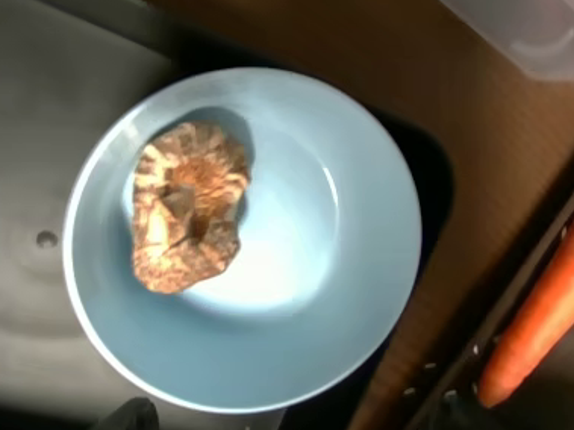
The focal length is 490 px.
the light-blue cup at pixel (237, 345)_width: 4.6 inches
